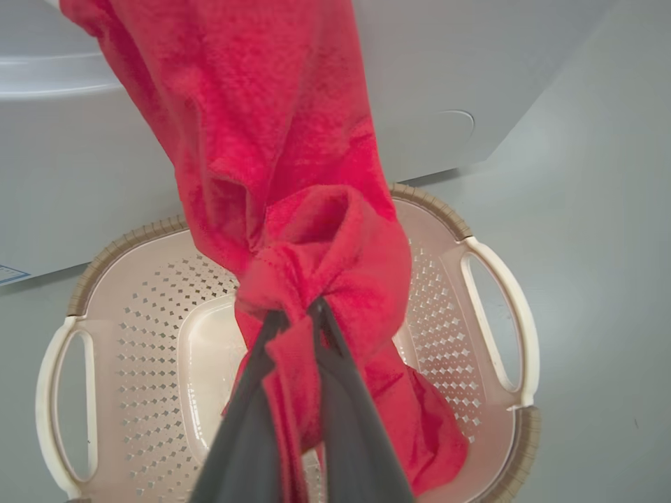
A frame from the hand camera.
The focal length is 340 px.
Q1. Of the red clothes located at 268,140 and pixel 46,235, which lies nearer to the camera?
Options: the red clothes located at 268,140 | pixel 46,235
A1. the red clothes located at 268,140

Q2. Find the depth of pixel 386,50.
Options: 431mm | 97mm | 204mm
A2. 204mm

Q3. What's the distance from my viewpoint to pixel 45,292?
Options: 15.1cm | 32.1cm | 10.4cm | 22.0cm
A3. 32.1cm

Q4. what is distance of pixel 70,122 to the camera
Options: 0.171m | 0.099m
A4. 0.171m

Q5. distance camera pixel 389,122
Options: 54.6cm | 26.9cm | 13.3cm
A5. 26.9cm

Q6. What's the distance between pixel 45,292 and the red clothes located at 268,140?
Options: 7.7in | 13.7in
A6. 13.7in

